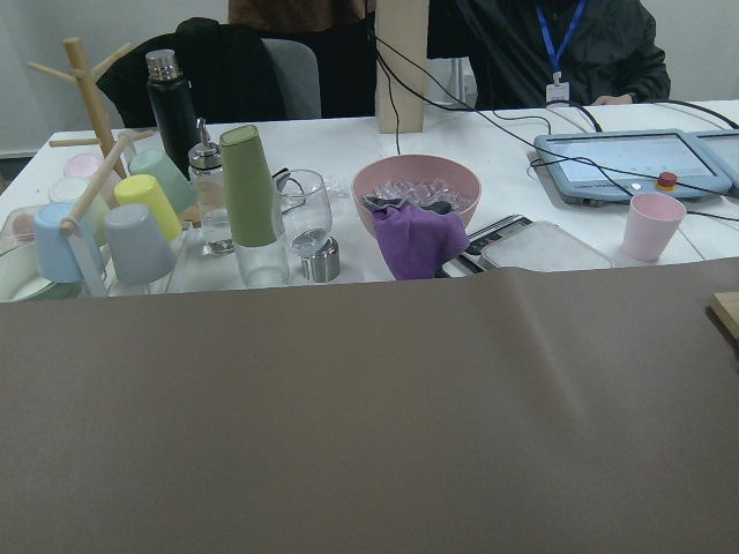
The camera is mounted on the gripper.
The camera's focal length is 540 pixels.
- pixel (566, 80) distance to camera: 139.9 cm.
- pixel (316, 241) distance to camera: 66.9 cm.
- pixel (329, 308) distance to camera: 60.4 cm.
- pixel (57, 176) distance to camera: 104.7 cm.
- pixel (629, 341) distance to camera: 55.9 cm.
